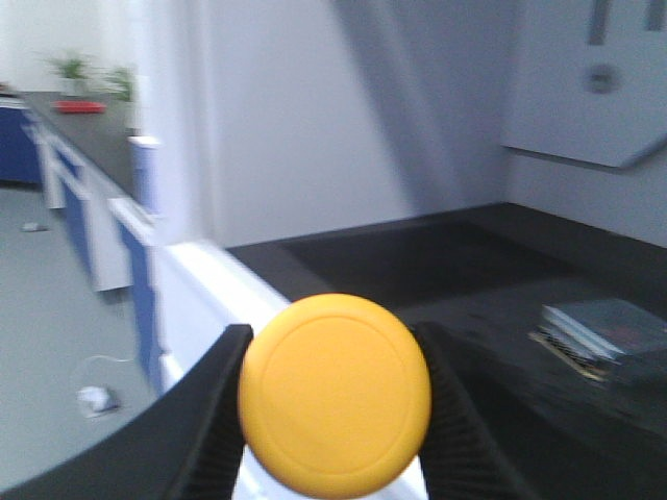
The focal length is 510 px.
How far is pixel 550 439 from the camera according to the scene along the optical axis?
74 millimetres

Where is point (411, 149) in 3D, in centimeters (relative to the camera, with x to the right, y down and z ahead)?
(14.9, -16.1, 98.3)

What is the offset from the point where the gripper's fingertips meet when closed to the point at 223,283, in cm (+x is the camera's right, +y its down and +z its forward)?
(-13.3, 3.1, 50.8)

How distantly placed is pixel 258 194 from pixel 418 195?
366mm

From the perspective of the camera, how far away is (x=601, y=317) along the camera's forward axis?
1.860 ft

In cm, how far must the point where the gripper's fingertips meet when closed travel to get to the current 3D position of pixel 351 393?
1.6

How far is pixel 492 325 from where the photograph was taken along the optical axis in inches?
24.29

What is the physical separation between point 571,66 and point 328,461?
3.534 feet

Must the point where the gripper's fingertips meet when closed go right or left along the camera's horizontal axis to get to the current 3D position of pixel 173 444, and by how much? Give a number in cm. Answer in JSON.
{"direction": "left", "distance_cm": 2.2}

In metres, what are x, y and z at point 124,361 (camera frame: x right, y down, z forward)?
(-0.715, 0.441, 1.781)

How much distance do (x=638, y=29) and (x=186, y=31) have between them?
755 mm

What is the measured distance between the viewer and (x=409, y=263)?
2.629 ft

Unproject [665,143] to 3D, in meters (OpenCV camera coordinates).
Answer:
(0.586, -0.160, 0.918)

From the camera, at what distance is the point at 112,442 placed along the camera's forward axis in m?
0.072

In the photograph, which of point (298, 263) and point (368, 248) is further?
point (368, 248)

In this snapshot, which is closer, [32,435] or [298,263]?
[298,263]

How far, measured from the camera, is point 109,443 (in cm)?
7.2

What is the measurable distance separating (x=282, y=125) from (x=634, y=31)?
0.634 metres

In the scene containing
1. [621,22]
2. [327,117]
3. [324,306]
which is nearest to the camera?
[324,306]

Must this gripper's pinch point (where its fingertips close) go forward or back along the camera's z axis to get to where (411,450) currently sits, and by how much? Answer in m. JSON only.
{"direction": "back", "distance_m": 0.021}

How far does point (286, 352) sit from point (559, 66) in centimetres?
108.5

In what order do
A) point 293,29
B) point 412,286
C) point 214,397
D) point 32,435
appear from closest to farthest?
point 214,397
point 412,286
point 293,29
point 32,435

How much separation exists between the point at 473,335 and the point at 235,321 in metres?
0.269

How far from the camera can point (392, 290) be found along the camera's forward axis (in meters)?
0.701

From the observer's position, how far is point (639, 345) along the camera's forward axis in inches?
20.48

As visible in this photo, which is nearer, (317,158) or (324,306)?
(324,306)

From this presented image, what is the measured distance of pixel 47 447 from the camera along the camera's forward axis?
4.676ft
